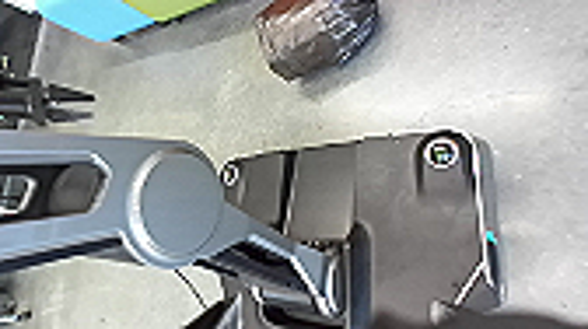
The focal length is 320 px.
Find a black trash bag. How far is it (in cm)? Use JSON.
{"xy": [313, 29], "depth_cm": 88.2}
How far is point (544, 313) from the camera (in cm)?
66.1
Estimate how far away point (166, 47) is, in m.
1.65
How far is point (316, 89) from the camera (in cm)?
108.9
